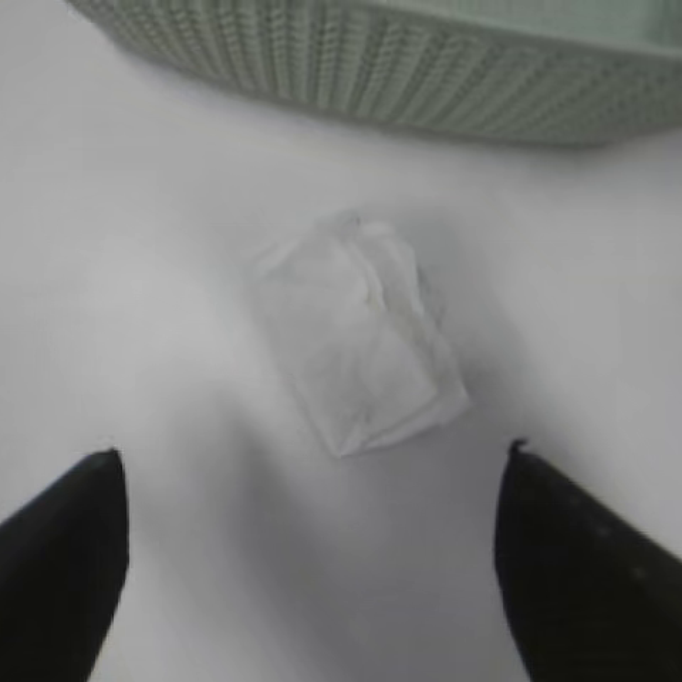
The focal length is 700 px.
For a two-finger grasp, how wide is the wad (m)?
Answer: About 0.052 metres
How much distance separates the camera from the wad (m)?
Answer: About 0.195 metres
